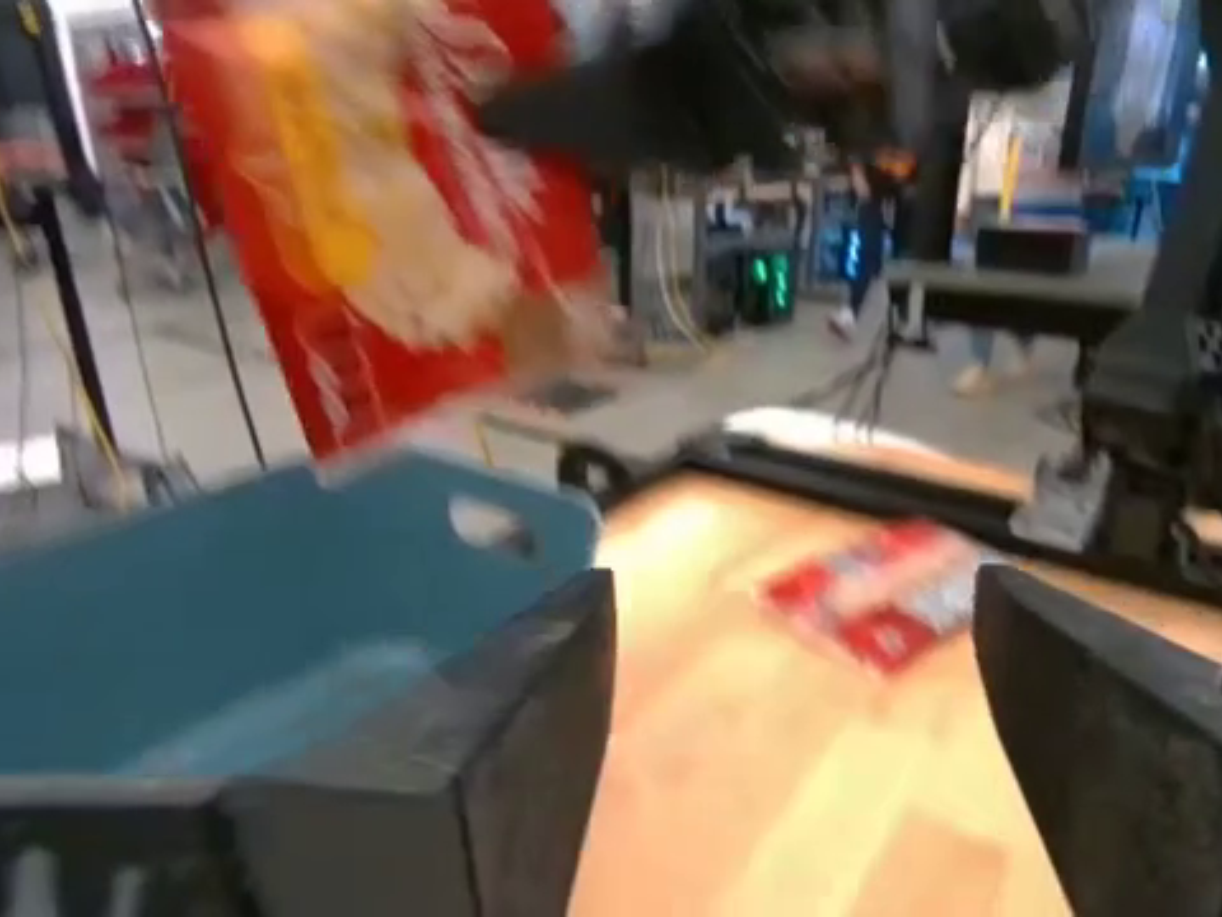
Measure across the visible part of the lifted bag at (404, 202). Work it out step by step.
Real size ≈ 9.5 cm
Edge pixels: (227, 232), (576, 175)
Apparent size = √((576 − 227)² + (232 − 175)²) = 354 px
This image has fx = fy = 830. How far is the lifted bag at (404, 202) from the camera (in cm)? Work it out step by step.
Distance from the camera = focal length × real size / apparent size = 830 × 9.5 / 354 = 22.3 cm
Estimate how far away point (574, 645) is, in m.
0.086
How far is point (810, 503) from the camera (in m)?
0.689
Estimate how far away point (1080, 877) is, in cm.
7.9
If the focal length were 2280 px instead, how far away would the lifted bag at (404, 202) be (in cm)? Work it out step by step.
Distance from the camera = focal length × real size / apparent size = 2280 × 9.5 / 354 = 61.2 cm
